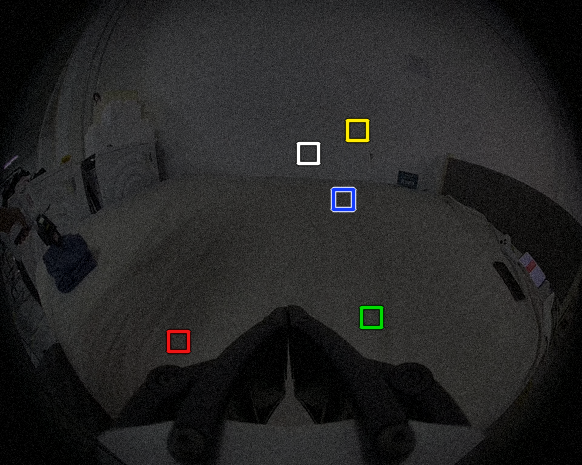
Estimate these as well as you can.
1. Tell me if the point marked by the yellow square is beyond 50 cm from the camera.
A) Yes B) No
A)
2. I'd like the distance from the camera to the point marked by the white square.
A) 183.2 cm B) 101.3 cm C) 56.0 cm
B)
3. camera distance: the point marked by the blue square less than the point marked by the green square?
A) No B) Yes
A)
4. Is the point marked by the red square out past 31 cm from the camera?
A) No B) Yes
A)
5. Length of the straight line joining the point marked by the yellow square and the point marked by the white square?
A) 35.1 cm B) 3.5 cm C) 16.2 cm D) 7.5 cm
A)
